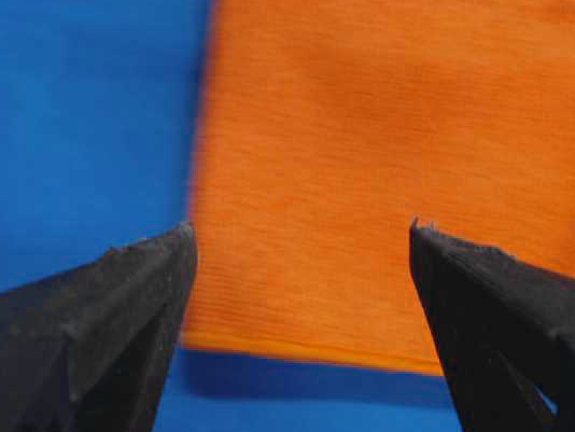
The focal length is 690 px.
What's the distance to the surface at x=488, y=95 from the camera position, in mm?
approx. 252 millimetres
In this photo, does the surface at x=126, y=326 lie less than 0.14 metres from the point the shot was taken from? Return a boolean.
true
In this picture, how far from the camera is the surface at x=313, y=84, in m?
approx. 0.251 metres
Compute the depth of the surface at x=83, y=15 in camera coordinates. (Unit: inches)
approx. 10.4 inches
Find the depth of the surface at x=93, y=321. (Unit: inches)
approx. 3.4 inches
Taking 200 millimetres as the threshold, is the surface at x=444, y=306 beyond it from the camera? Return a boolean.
false
